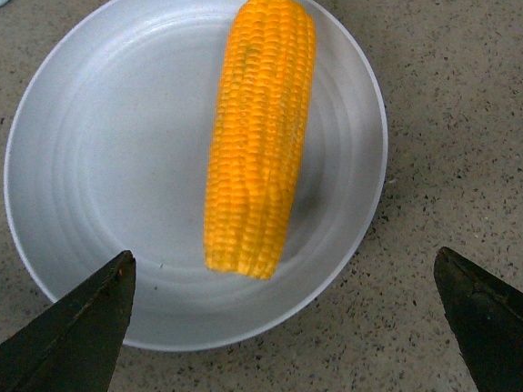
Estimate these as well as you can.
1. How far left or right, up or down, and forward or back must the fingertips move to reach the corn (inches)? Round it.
left by 0 inches; up by 0 inches; forward by 3 inches
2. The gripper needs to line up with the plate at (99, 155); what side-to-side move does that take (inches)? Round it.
left by 4 inches
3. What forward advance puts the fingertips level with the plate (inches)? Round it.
5 inches
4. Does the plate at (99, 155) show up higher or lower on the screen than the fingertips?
higher
